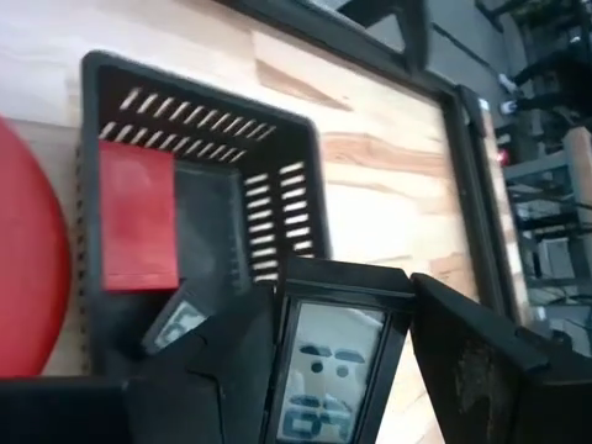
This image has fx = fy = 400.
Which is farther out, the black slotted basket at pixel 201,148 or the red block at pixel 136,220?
the black slotted basket
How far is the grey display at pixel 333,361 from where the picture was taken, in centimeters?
9.8 centimetres
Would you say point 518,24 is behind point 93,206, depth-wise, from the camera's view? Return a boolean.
true
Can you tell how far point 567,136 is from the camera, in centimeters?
148.7 centimetres
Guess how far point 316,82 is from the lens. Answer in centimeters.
31.0 centimetres
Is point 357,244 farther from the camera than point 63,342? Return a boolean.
true
